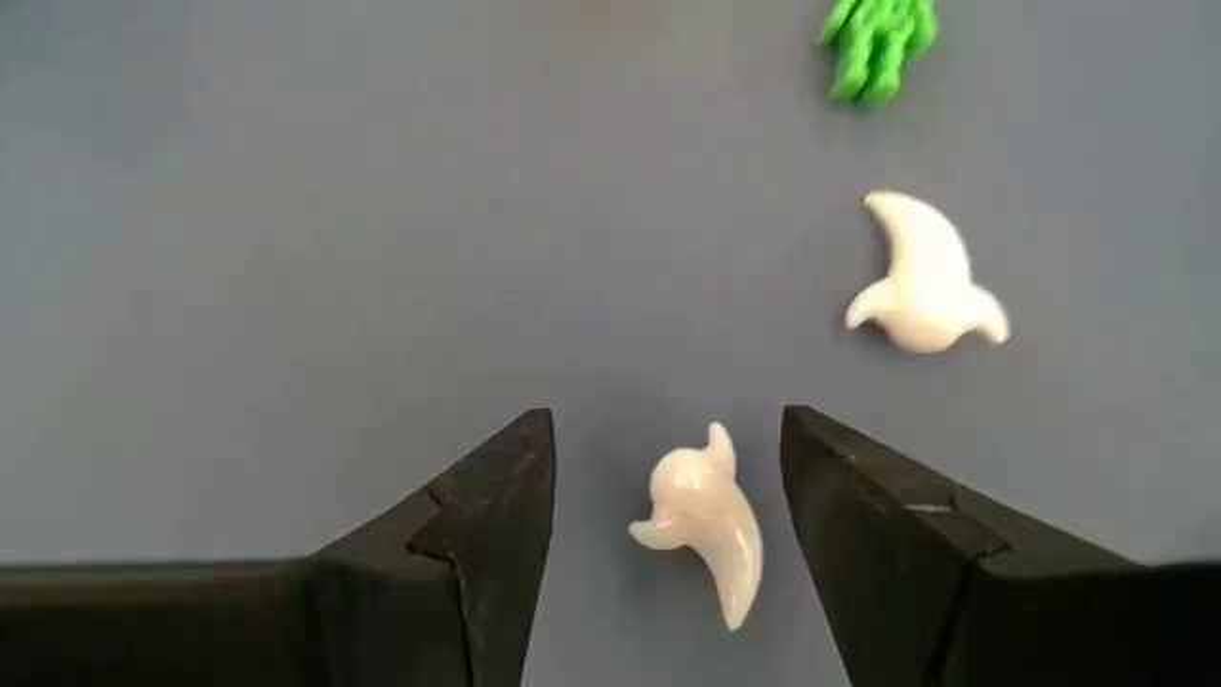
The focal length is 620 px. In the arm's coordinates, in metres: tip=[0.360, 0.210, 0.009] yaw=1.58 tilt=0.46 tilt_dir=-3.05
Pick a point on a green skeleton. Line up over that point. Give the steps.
Green skeleton: pixel (880, 31)
Spot straight below the gripper: (662, 448)
Gap right in the picture ≈ 0.042 m
Gap up in the picture ≈ 0.077 m
Picture right, in the arm's axes = (cos(yaw), sin(yaw)) = (cos(1.58), sin(1.58)) = (-0.009, 1.000)
Picture up, in the arm's axes = (-sin(yaw), cos(yaw)) = (-1.000, -0.009)
Move = gap right · picture right + gap up · picture up = 0.042 · (-0.009, 1.000) + 0.077 · (-1.000, -0.009) = (-0.077, 0.041) m
New position = tip + move = (0.360, 0.210) + (-0.077, 0.041) = (0.283, 0.251) m
Length of the move = √((-0.077)² + 0.041²) = 0.087 m
Already lined up (within 0.02 m)? 0.087 ≥ 0.02, so no
